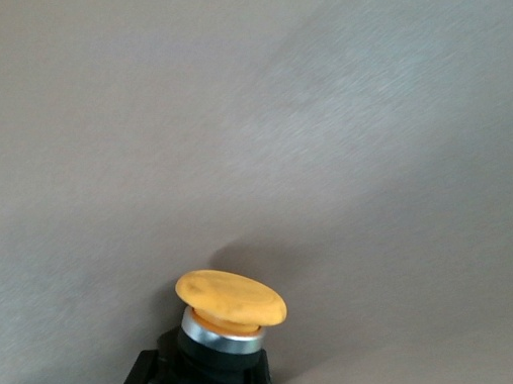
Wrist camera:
Estimate the physical length of the yellow-capped button near (236,304) from the picture. (in cm)
Answer:
3.7 centimetres.
Camera distance of the yellow-capped button near (236,304)? (in cm)
Answer:
12.4 centimetres.
